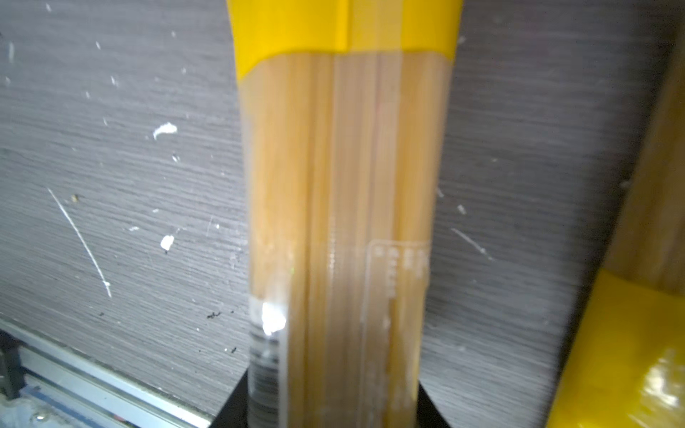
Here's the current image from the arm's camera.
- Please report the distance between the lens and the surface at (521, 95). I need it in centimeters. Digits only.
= 8.1
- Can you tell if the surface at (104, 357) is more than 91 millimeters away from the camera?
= yes
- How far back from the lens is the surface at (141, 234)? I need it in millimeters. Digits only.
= 143
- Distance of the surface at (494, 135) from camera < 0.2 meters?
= yes
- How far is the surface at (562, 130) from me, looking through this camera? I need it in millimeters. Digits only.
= 80
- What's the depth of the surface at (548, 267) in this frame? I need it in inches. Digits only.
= 3.6
